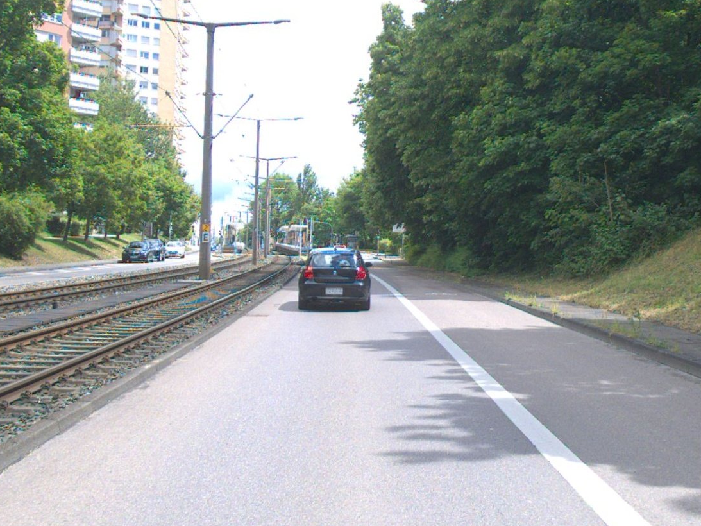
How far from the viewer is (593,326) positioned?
732 inches

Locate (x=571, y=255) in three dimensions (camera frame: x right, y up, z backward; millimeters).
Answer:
(7229, 228, -33697)

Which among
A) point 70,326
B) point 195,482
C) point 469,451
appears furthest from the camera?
point 70,326

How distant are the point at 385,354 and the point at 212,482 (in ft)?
26.8

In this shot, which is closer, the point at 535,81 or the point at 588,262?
the point at 588,262

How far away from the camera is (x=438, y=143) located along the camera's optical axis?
45410 mm

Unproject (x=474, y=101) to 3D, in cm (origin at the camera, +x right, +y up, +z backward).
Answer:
(540, 670, -4481)

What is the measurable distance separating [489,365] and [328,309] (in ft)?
37.4

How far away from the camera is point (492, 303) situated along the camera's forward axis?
93.4ft

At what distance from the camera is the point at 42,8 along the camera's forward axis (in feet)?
135

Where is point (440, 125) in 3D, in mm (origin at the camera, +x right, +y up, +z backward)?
(3992, 5802, -45614)

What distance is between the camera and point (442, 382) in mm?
11812

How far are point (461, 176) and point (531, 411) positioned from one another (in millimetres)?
32115

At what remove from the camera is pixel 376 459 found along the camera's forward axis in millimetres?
7525

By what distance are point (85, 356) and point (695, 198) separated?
2122cm

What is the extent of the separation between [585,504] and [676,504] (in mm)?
557

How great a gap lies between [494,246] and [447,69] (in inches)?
412

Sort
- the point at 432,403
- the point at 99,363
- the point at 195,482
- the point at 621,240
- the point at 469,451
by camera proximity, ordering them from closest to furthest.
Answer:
the point at 195,482, the point at 469,451, the point at 432,403, the point at 99,363, the point at 621,240

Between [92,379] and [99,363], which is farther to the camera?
[99,363]

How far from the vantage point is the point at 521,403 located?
10.3 meters

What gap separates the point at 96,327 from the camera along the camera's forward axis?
1912 cm

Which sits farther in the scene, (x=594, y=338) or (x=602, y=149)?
(x=602, y=149)

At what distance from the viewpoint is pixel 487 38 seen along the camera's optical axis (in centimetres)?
3930
